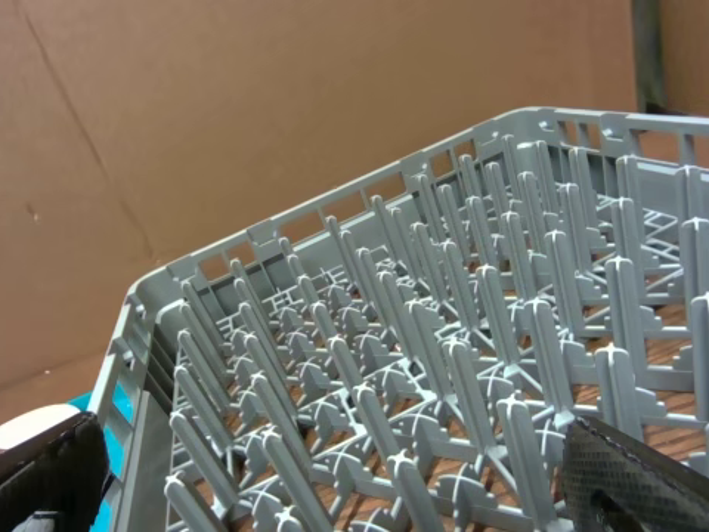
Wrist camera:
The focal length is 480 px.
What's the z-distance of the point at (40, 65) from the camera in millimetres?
Approximately 488 millimetres
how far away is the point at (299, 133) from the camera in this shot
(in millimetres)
Approximately 565 millimetres
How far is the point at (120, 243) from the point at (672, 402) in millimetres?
Approximately 569 millimetres
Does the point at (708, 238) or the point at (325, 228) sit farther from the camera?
The point at (325, 228)
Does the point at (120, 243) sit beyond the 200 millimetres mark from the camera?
Yes
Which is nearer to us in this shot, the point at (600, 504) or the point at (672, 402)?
The point at (600, 504)
